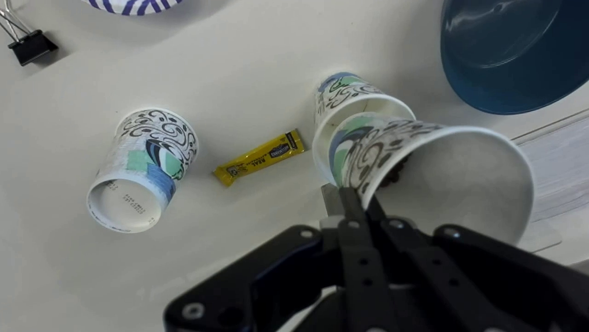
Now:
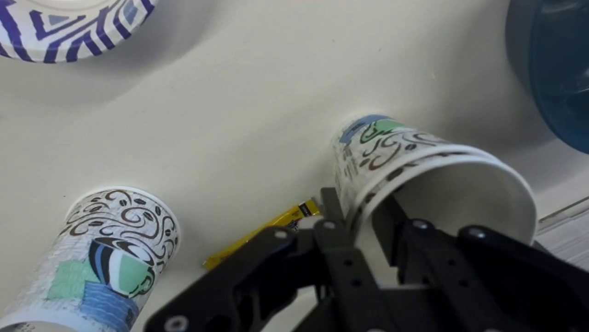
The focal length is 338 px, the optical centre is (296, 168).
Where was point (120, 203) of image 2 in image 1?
[160, 119]
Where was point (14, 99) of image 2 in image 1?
[88, 36]
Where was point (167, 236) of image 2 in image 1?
[190, 146]
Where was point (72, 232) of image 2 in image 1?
[131, 134]
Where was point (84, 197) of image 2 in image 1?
[132, 113]
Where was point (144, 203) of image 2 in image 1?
[175, 121]
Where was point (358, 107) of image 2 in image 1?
[333, 65]
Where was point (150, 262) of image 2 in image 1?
[181, 160]
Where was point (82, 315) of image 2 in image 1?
[148, 180]
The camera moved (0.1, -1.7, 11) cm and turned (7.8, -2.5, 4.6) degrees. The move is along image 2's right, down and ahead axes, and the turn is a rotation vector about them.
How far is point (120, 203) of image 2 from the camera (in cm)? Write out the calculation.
Match in image 1: (160, 119)
Lens distortion: small
With the camera's turn undone = (160, 119) rotated by (-7.8, 2.5, -4.6) degrees = (176, 176)
Shift in x = 176 - 120 = 56 px
Pixels from centre = 176 - 296 = -120 px
Depth = (focal length · move right - pixels from centre · move ahead) / shift = (338 · 0.1 - (-120) · 11) / 56 = (33.8 - (-1320)) / 56 = 1353.8 / 56 = 24.2 cm
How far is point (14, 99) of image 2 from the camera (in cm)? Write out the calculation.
Match in image 1: (88, 36)
Lens distortion: small
With the camera's turn undone = (88, 36) rotated by (-7.8, 2.5, -4.6) degrees = (108, 104)
Shift in x = 108 - 14 = 94 px
Pixels from centre = 108 - 296 = -188 px
Depth = (focal length · move right - pixels from centre · move ahead) / shift = (338 · 0.1 - (-188) · 11) / 94 = (33.8 - (-2068)) / 94 = 2101.8 / 94 = 22.4 cm
